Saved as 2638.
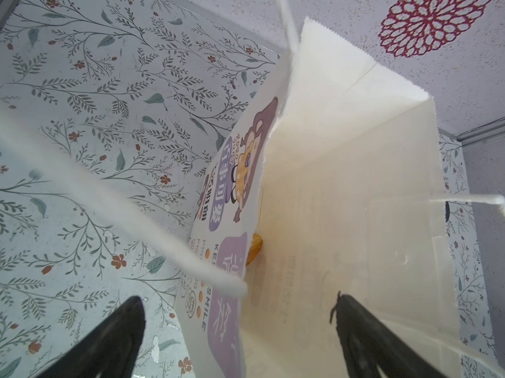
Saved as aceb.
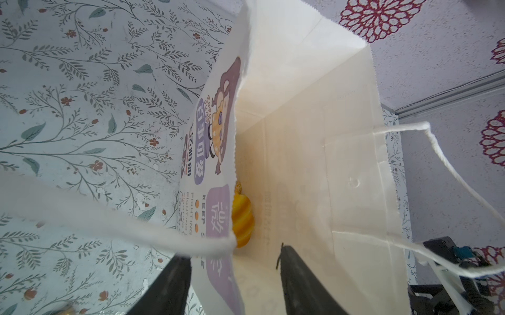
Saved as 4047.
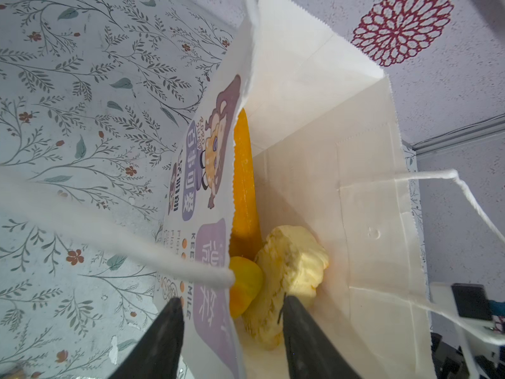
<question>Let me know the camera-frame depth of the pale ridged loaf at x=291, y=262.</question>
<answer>approx. 0.167 m</answer>
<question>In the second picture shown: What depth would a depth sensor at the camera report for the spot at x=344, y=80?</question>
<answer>approx. 0.154 m</answer>
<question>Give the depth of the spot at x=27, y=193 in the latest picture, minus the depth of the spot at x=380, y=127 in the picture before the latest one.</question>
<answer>0.104 m</answer>
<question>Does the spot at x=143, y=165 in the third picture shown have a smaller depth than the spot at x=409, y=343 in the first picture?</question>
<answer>no</answer>
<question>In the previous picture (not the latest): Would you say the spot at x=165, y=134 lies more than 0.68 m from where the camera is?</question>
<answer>no</answer>
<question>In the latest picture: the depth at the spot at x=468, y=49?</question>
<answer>approx. 0.498 m</answer>
